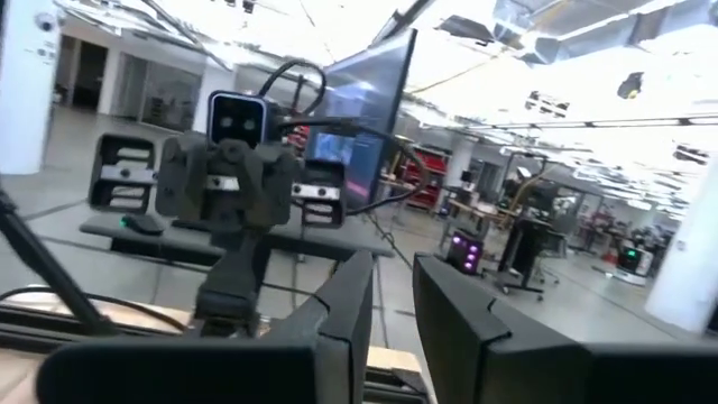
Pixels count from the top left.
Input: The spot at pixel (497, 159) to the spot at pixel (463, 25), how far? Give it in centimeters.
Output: 199
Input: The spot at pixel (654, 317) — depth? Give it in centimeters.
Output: 461
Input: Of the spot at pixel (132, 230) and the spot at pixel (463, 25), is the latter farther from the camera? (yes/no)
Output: yes
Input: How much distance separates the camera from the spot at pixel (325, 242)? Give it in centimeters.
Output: 101
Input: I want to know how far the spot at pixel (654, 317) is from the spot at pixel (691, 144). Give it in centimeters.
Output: 228
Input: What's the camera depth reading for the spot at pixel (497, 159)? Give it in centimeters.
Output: 529
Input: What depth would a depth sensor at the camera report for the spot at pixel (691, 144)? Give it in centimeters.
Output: 467
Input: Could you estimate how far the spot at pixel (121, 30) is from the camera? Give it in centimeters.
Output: 511
